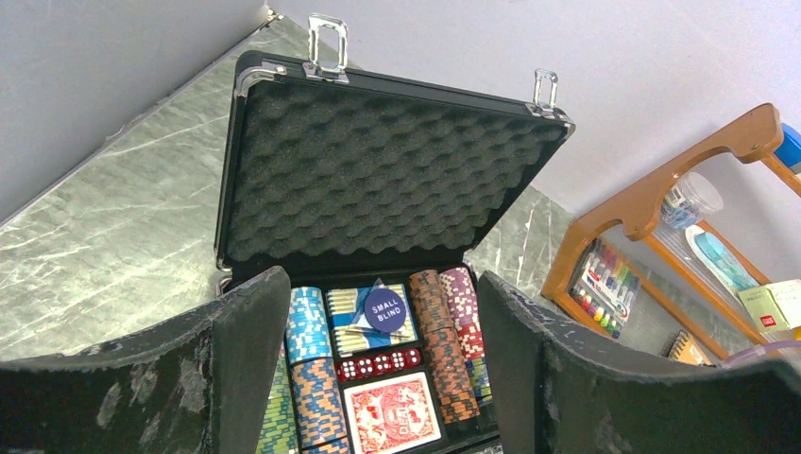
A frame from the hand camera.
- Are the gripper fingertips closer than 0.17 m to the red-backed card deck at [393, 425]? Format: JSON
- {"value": false}
